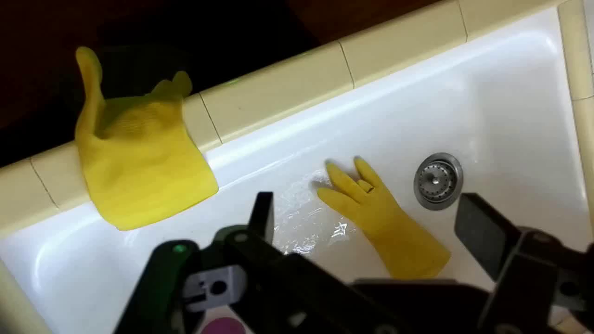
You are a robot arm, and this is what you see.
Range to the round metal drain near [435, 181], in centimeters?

Around 65.8 centimeters.

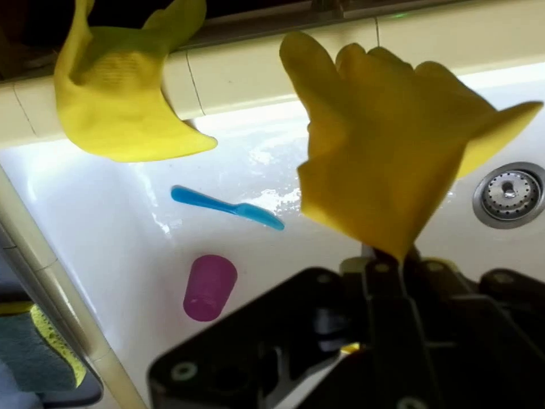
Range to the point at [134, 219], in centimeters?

Around 63.2 centimeters.

